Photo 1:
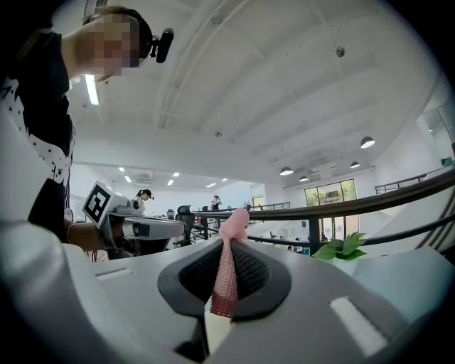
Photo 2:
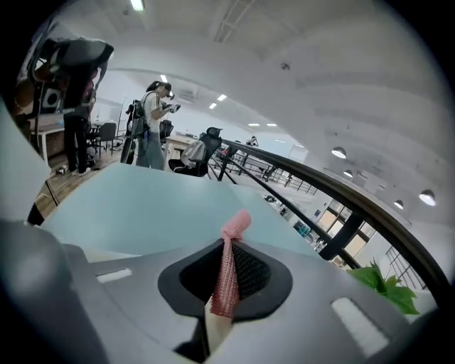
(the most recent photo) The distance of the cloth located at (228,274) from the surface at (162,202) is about 0.28m.
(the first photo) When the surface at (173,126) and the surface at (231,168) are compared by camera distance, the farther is the surface at (231,168).
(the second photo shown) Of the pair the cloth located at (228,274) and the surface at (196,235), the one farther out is the surface at (196,235).
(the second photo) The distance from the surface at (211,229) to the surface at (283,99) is 4.07m.
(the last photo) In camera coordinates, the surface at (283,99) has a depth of 2.62m.
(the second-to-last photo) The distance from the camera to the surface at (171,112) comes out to 2.20m.
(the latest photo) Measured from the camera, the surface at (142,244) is 0.16m away.
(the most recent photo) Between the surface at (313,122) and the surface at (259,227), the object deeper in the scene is the surface at (313,122).
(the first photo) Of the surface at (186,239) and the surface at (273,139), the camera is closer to the surface at (186,239).
